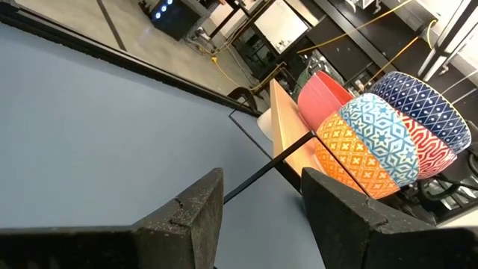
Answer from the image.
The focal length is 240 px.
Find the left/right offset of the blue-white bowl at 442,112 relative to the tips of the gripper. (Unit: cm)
It comes to 18.3 cm to the right.
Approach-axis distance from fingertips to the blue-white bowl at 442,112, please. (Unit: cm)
The blue-white bowl at 442,112 is 12.8 cm ahead.
